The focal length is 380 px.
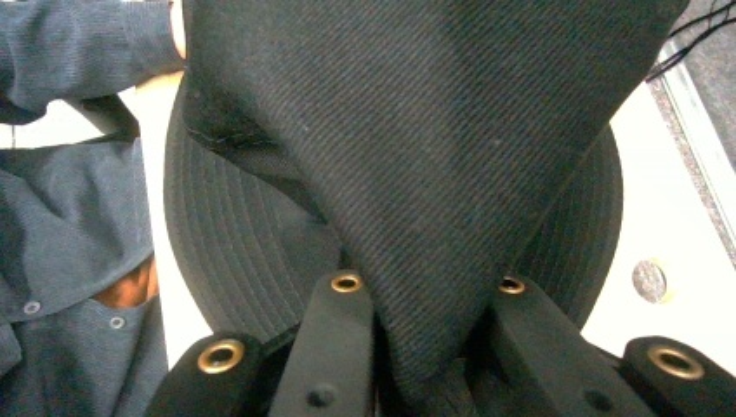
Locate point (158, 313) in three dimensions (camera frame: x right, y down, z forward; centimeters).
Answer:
(-23.0, 11.7, 41.4)

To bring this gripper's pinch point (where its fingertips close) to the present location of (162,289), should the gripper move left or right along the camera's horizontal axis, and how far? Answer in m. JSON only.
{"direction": "left", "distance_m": 0.229}

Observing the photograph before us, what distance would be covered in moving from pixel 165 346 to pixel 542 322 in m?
0.450

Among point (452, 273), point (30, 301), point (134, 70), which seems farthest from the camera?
point (134, 70)

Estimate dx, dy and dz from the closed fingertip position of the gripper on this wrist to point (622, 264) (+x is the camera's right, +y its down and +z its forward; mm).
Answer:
(269, 56, 296)

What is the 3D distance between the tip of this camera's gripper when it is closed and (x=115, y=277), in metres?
0.412

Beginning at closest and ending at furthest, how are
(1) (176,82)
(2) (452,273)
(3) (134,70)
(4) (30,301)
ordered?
(2) (452,273) → (4) (30,301) → (3) (134,70) → (1) (176,82)

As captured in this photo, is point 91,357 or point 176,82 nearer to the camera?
point 91,357

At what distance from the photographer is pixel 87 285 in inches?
15.45

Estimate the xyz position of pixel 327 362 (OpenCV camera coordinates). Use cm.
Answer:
(-0.6, 2.4, 5.9)

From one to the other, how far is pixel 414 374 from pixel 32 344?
0.458m

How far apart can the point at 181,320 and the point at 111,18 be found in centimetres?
31.9

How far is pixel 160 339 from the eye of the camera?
0.415m

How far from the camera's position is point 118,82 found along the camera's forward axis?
16.89 inches

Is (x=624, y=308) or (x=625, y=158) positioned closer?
(x=624, y=308)

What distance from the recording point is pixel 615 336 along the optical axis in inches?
15.48

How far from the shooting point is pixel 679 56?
1135 millimetres

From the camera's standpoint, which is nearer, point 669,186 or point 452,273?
point 452,273

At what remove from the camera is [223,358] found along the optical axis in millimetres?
64

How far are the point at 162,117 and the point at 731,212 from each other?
139.9 centimetres

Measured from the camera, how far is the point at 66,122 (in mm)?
648

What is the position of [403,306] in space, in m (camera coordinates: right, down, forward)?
(0.006, 0.017, 0.065)

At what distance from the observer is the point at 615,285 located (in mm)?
404

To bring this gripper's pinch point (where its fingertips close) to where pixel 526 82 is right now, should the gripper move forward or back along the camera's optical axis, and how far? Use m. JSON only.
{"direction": "back", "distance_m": 0.051}

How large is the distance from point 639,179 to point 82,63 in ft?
2.064

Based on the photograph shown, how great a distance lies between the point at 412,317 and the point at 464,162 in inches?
1.08

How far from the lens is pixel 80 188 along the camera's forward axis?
439 millimetres
